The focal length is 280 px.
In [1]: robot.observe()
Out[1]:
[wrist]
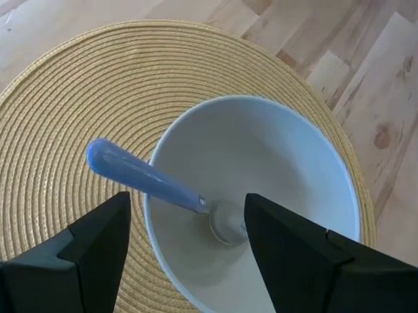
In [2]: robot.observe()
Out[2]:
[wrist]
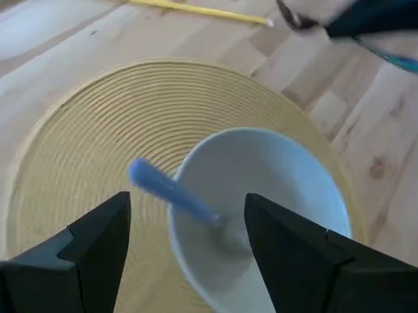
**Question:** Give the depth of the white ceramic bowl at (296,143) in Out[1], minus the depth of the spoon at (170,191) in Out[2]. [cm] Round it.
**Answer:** 4 cm

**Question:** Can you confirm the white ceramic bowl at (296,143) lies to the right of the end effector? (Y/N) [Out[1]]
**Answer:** Y

